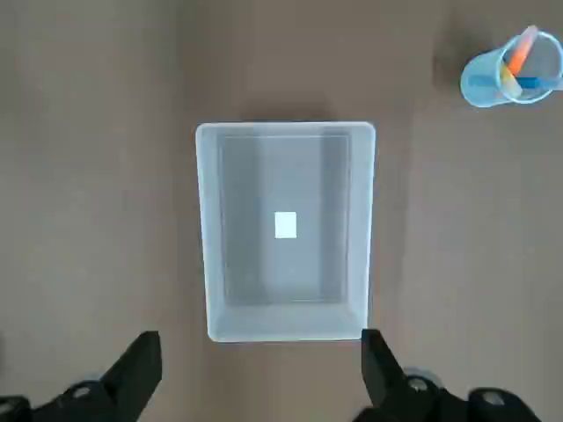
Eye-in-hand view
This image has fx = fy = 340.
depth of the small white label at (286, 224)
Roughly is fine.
23 in

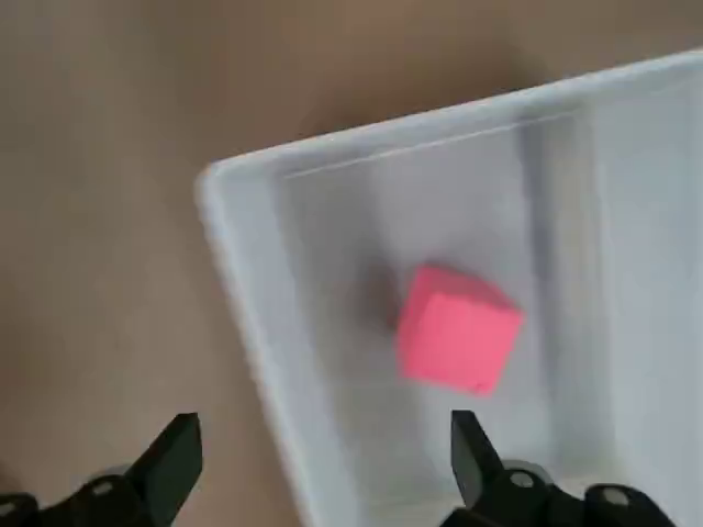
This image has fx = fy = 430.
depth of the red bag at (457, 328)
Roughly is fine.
10 in

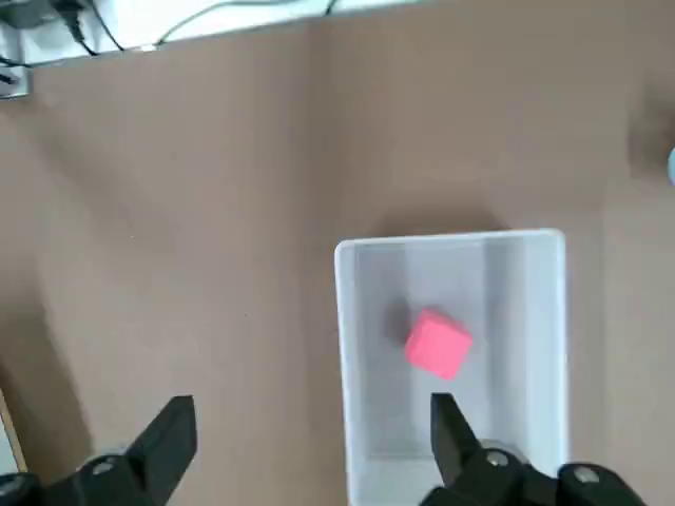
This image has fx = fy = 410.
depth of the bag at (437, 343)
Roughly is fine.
19 in

